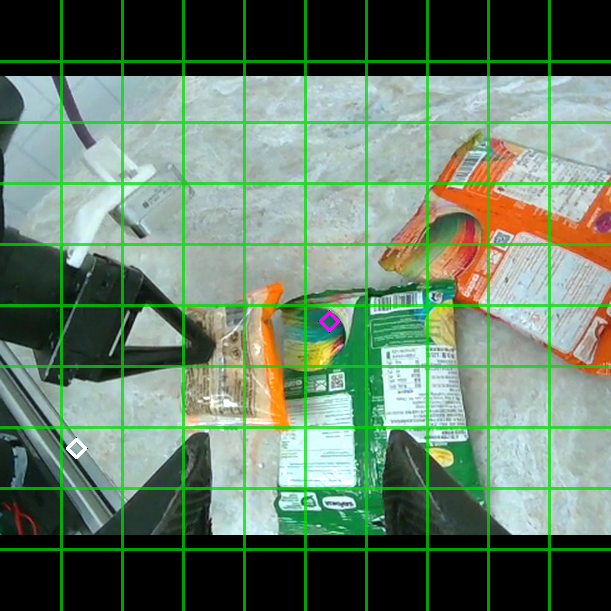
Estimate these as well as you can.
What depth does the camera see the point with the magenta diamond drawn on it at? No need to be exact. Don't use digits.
Fourteen inches
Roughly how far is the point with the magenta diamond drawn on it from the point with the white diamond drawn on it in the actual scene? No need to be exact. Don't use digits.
Ten inches
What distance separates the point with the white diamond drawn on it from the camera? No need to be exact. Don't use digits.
Seventeen inches
